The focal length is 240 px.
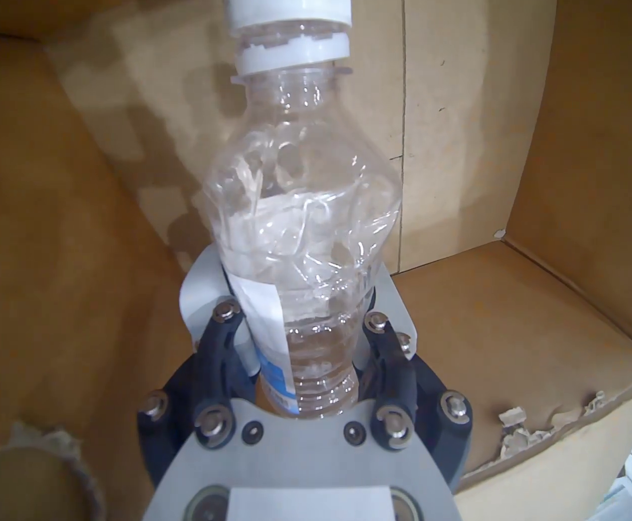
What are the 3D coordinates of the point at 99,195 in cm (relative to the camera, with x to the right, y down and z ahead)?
(-10.9, -3.3, 11.2)

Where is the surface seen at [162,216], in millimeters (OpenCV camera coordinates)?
(-102, -29, 153)

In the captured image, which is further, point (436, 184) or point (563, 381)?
point (436, 184)

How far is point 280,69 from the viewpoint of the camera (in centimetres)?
6.4

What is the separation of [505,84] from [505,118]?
0.024 meters

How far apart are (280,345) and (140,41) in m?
0.156

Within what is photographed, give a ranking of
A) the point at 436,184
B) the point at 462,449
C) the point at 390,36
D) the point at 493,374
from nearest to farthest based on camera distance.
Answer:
the point at 462,449 < the point at 390,36 < the point at 493,374 < the point at 436,184

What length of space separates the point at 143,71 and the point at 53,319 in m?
0.122

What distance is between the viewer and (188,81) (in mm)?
119

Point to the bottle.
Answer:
(299,222)

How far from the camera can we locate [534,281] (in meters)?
0.199

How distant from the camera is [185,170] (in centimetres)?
14.2

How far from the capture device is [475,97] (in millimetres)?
159

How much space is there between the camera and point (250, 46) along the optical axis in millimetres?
63

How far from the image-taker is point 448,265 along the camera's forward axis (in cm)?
23.2

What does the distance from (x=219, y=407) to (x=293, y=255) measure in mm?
46

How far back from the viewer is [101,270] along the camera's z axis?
0.098m

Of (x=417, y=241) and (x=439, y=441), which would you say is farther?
(x=417, y=241)
